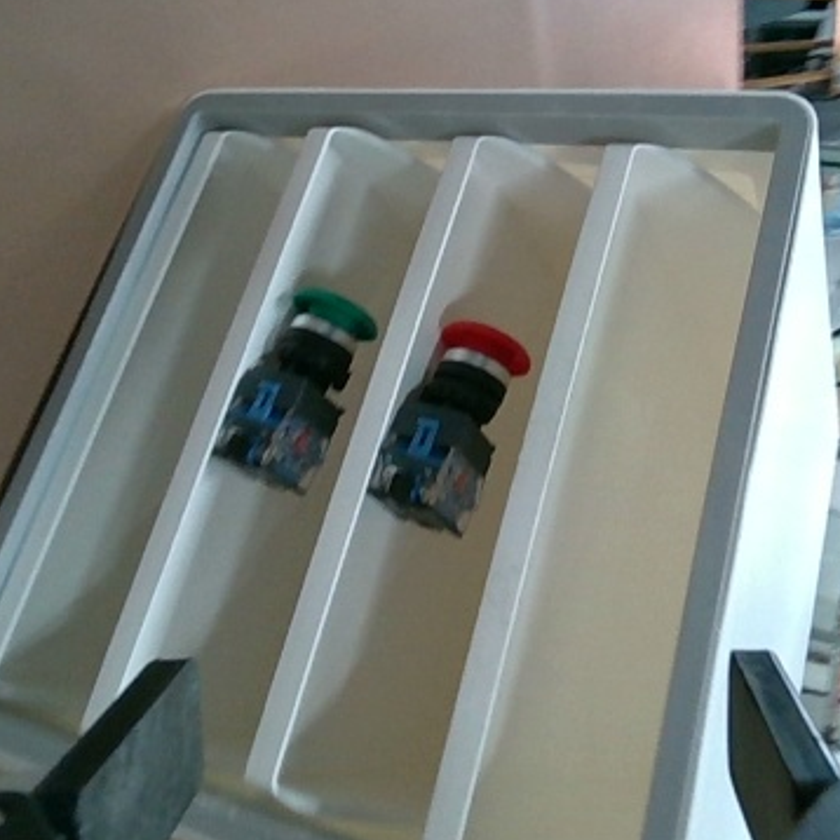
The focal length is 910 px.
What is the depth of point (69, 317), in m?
0.388
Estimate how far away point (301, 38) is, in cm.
50.0
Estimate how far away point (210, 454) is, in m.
0.341
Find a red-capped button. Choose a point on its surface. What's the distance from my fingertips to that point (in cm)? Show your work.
Where the fingertips would meet: at (468, 677), depth ≈ 16.4 cm
Red-capped button: at (446, 430), depth ≈ 33.6 cm
Forward = object depth - fingertip depth = 33.6 - 16.4 = 17.2 cm
Right of the fingertips ≈ -1.9 cm
Down from the fingertips ≈ -2.7 cm
Total distance = √(forward² + right² + down²) = √(17.2² + (-1.9)² + (-2.7)²) = 17.5 cm
